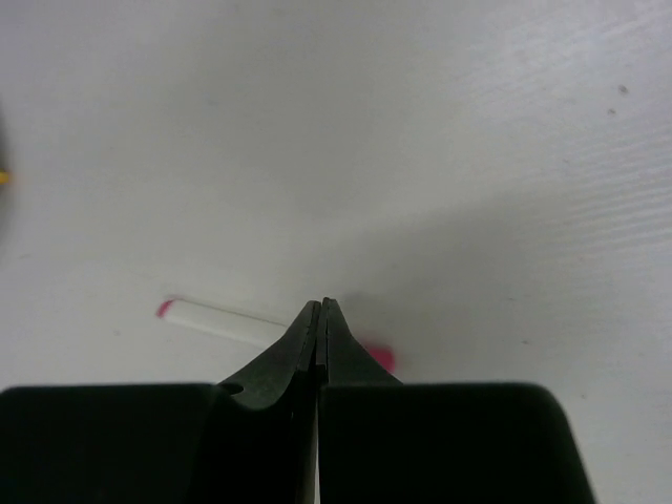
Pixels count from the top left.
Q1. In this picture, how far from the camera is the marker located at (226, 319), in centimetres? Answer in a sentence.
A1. The marker located at (226, 319) is at a depth of 21.5 centimetres.

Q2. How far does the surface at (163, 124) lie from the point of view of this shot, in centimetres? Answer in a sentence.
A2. The surface at (163, 124) appears at a camera distance of 20.3 centimetres.

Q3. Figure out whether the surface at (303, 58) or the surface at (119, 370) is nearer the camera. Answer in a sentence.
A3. Of the surface at (303, 58) and the surface at (119, 370), the one nearer the lens is the surface at (303, 58).

